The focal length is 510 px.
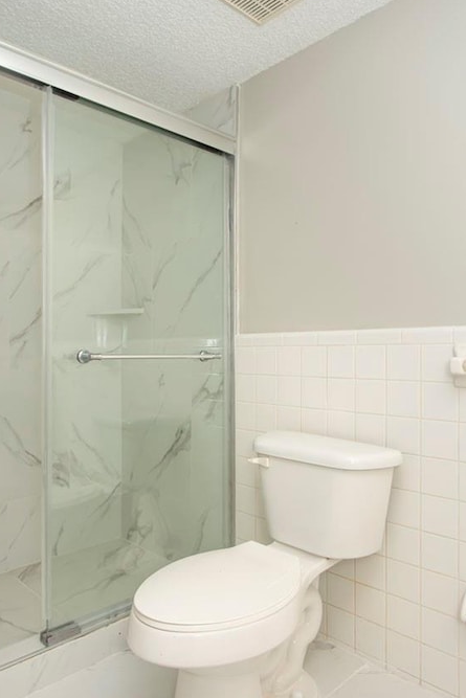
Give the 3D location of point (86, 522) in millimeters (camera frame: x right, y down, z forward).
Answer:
(-493, 583, 1723)

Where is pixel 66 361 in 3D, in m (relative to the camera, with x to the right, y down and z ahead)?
(-0.53, 0.04, 1.62)

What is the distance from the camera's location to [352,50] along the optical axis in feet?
5.33

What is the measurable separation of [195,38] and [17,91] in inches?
24.3

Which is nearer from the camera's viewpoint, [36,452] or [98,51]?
[98,51]

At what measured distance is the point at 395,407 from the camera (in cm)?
152

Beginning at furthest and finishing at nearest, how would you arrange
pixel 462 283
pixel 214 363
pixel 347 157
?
pixel 214 363, pixel 347 157, pixel 462 283

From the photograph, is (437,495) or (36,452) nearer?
(437,495)

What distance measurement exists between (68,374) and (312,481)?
32.5 inches

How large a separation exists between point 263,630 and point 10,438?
4.82ft

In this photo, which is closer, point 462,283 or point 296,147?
point 462,283

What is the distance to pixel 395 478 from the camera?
1.52 m

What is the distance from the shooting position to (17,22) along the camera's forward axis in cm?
163

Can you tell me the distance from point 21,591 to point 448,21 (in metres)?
2.39

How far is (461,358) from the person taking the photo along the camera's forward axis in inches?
53.3

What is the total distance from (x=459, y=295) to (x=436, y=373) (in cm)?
22

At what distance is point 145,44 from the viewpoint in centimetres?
175

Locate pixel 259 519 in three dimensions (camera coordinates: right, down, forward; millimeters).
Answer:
(96, 631, 1908)

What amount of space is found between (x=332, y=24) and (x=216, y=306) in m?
1.03

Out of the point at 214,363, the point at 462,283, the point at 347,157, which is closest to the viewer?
the point at 462,283

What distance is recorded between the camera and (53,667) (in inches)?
59.6

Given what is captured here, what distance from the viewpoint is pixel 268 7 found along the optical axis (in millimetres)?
1550

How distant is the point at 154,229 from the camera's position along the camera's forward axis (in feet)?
6.30
